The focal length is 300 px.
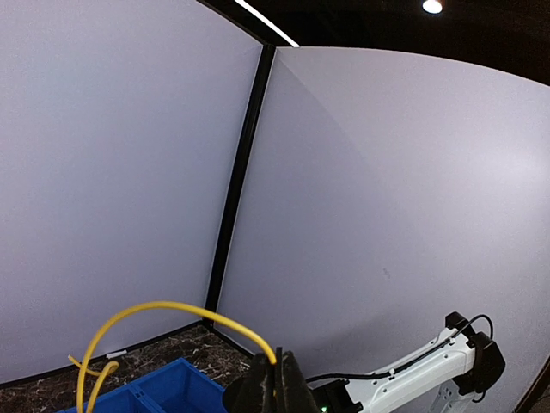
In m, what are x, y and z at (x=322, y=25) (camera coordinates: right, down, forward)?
(0.650, -2.157, 3.001)

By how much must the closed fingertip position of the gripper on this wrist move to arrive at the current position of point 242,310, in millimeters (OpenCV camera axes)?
(-86, 285, 846)

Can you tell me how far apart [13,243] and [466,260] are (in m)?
0.956

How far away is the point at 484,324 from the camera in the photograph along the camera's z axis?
51.7 cm

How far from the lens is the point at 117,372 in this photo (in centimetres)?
60.1

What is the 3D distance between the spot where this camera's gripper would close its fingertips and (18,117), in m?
0.572

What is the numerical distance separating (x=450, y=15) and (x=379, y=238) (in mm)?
2258

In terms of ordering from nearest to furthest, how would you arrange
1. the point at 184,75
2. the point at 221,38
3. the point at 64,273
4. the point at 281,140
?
the point at 64,273
the point at 184,75
the point at 221,38
the point at 281,140

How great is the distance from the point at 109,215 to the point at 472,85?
34.88 inches

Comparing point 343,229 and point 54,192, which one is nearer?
point 54,192

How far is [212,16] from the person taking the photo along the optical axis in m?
0.654

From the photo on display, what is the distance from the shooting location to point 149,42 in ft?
1.796

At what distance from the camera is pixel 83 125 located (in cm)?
49.4

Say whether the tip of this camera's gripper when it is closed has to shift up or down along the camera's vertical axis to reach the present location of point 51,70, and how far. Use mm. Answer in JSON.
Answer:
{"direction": "up", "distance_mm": 305}

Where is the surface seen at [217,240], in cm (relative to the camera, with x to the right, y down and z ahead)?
(-16.3, 10.6, 95.1)

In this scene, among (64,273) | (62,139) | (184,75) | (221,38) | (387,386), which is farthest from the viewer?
(221,38)

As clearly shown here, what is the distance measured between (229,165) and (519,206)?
2.611 feet

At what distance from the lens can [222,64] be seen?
741mm

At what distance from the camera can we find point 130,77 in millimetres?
543

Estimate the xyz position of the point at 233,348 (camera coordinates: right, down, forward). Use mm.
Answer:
(-107, 435, 843)

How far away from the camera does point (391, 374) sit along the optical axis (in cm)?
31.5

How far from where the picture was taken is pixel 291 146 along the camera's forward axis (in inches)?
32.27

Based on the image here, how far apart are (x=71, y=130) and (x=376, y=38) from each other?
350.4cm

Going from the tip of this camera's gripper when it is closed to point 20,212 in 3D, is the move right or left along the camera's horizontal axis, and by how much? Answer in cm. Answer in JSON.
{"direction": "left", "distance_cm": 47.7}

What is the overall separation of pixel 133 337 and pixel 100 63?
719 mm

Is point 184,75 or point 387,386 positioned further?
point 184,75

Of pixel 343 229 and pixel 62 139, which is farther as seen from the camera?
pixel 343 229
